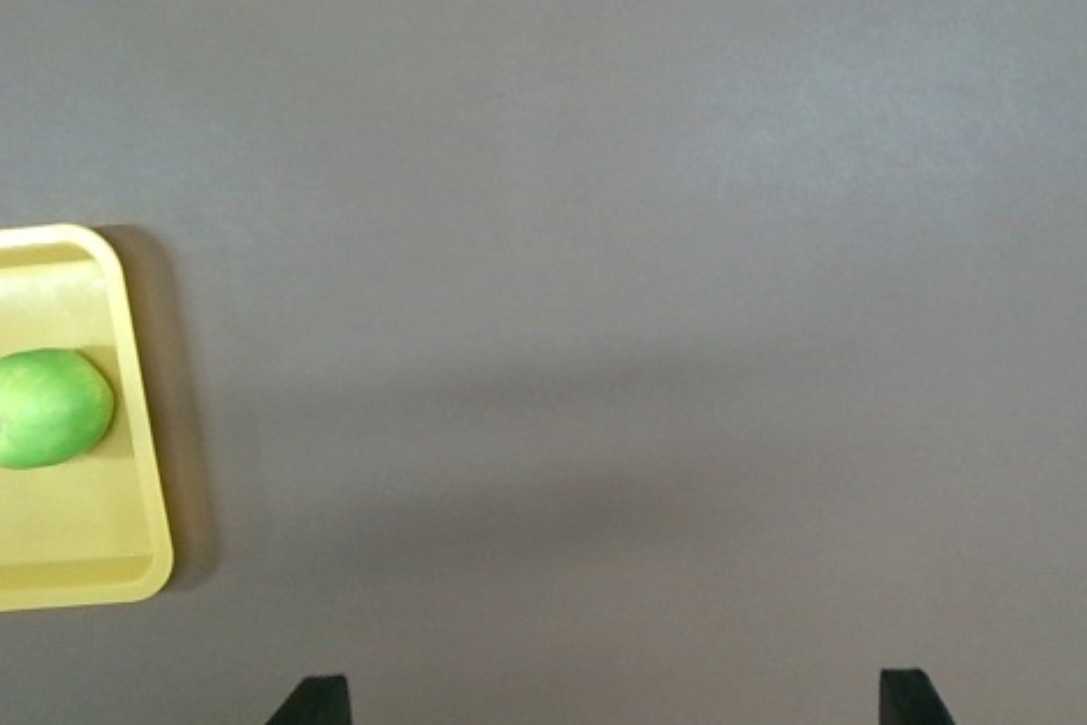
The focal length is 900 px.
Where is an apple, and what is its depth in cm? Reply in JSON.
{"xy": [35, 406], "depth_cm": 56.4}
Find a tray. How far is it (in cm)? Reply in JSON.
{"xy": [68, 575], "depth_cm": 64.2}
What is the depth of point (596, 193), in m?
0.585
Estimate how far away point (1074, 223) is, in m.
0.568
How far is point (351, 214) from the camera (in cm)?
59.8
